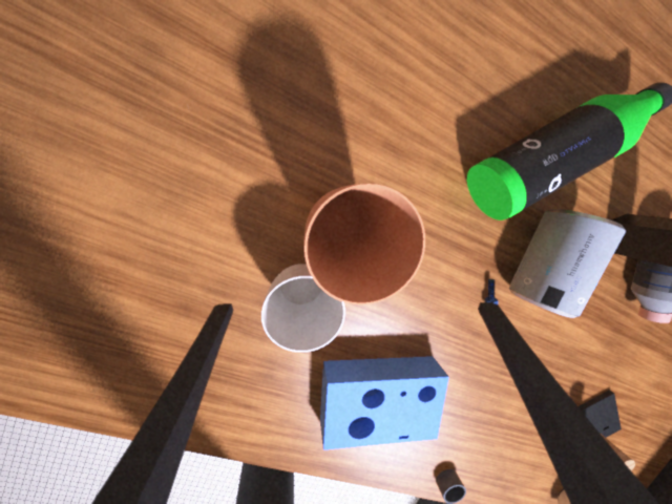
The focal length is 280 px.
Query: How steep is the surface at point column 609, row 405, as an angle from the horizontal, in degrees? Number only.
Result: 0
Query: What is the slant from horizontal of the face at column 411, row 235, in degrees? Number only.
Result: 88
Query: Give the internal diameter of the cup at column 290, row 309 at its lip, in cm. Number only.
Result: 7.3
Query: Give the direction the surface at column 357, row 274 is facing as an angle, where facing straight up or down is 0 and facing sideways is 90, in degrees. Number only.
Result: 85
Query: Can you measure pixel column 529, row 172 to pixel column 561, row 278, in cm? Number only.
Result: 12.5
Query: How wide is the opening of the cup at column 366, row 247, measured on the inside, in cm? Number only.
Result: 8.0
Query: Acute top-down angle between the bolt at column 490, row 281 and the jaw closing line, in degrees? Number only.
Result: 82
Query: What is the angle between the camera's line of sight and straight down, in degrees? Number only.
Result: 17
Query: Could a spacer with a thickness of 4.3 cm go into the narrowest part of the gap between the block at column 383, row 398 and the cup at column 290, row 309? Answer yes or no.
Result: yes
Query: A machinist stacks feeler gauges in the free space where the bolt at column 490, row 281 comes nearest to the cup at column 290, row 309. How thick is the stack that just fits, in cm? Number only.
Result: 20.5
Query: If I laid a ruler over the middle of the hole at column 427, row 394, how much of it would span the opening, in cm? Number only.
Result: 2.4
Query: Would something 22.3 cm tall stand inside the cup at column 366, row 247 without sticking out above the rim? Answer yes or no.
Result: no
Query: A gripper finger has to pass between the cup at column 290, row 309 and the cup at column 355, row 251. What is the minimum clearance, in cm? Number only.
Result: 1.0
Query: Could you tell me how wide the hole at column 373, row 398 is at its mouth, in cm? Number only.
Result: 2.9
